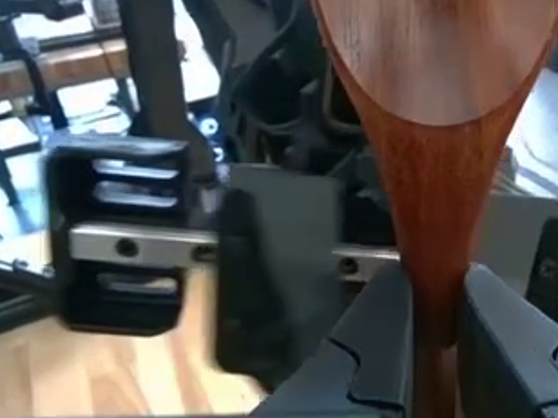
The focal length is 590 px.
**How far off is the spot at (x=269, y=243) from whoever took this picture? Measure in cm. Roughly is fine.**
about 15cm

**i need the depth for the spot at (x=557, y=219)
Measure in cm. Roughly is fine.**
about 14cm

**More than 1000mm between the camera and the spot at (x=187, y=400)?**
no

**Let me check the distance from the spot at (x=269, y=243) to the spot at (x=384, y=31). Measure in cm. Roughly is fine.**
about 8cm

